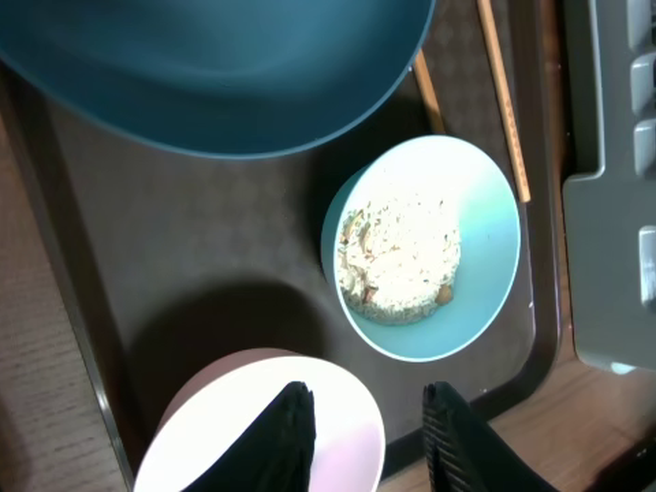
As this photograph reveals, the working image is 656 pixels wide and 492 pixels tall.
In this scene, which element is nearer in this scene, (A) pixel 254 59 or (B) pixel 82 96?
(B) pixel 82 96

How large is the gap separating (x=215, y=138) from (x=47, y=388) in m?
0.138

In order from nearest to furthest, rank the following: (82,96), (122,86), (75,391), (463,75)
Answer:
(82,96) → (122,86) → (75,391) → (463,75)

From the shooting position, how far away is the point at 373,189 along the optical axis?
0.808 ft

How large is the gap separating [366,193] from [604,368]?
26.6 centimetres

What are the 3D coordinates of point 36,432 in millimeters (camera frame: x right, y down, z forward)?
(-132, 85, 212)

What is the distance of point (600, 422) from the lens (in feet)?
1.274

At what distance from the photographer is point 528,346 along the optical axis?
33.1cm

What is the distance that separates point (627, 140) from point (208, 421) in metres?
0.307

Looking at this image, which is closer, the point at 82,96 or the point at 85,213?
the point at 82,96

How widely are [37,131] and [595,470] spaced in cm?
49.7

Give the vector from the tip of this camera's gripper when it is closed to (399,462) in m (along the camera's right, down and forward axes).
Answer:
(0.041, 0.110, 0.197)

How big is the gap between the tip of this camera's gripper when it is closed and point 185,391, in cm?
14.8

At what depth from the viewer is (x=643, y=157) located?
27.4 centimetres

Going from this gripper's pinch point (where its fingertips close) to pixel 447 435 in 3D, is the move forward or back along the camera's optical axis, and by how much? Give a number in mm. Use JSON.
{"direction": "back", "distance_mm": 22}

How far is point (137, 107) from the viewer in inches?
7.28

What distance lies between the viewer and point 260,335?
247 millimetres

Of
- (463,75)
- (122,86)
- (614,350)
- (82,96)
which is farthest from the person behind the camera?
(614,350)

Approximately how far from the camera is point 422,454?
298 millimetres

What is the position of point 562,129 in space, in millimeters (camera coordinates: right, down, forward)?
(176, -88, 318)

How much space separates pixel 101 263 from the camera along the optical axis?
0.213 m

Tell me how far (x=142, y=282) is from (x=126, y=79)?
0.092 meters

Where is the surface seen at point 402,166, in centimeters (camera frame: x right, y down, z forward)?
(4.2, -4.5, 24.6)

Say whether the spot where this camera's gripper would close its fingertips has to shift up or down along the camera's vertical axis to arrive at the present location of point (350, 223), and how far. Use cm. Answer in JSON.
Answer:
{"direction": "up", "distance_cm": 4.6}

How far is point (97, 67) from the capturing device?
7.55 inches

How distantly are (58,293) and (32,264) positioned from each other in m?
0.016

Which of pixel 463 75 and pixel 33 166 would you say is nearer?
pixel 33 166
